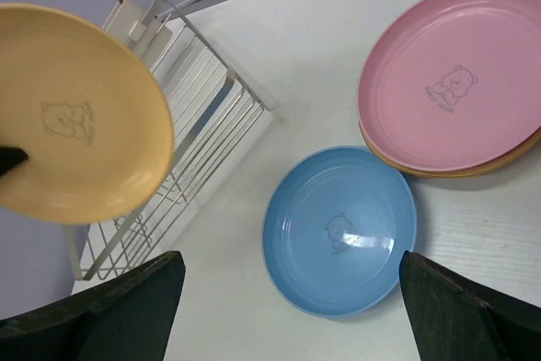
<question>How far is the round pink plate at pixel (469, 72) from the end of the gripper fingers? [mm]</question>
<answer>About 320 millimetres.</answer>
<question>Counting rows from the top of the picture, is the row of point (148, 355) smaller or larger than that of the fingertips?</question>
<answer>Larger.</answer>
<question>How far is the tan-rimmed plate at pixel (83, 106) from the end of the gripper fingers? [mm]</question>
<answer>About 288 millimetres.</answer>
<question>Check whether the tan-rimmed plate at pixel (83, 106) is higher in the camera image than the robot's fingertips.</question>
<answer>Yes.</answer>
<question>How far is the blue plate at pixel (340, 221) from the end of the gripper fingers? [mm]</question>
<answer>About 288 millimetres.</answer>
